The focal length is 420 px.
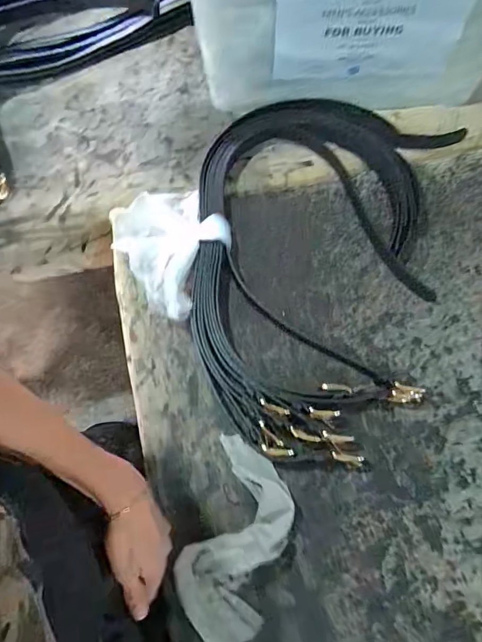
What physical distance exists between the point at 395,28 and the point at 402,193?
252 millimetres

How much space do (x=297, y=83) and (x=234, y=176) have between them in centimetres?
20.8

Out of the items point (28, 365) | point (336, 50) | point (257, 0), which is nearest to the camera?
point (257, 0)

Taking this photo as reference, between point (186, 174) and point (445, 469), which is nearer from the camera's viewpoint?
point (445, 469)

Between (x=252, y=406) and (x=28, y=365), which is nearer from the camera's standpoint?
(x=252, y=406)

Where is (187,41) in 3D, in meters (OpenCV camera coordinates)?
(-0.113, -0.591, 0.880)

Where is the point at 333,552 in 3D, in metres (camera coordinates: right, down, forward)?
(0.113, 0.283, 0.509)

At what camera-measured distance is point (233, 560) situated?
46.9 cm

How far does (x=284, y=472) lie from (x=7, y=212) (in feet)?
2.064

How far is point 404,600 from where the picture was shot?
489 millimetres

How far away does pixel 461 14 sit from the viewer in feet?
2.084

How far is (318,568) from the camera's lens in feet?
1.648

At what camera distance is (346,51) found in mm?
695

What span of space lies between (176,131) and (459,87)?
527mm

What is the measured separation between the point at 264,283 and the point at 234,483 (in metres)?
0.289

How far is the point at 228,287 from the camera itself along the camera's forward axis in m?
0.627

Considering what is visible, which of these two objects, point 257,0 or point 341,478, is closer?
point 341,478

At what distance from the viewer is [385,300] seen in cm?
63.8

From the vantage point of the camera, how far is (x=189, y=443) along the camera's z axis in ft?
1.827

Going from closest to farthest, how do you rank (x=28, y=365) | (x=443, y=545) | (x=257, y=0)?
(x=443, y=545), (x=257, y=0), (x=28, y=365)

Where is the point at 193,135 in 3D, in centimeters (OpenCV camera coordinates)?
(-8.9, -34.9, 78.0)

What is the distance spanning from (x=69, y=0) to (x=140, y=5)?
0.154 metres

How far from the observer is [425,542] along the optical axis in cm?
51.1
